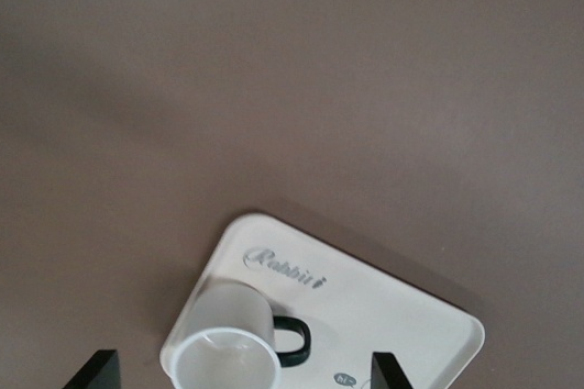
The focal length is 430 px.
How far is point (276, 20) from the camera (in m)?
0.352
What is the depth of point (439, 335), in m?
0.463
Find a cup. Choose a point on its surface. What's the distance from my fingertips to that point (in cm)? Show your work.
Where the fingertips would meet: at (245, 374), depth ≈ 16.4 cm
Cup: at (226, 362), depth ≈ 42.9 cm
Ahead = object depth − fingertip depth = 42.9 − 16.4 = 26.5 cm
Right of the fingertips ≈ -3.6 cm
Down from the fingertips ≈ 8.8 cm
Distance = √(ahead² + right² + down²) = √(26.5² + (-3.6)² + 8.8²) = 28.2 cm
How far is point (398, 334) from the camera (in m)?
0.461
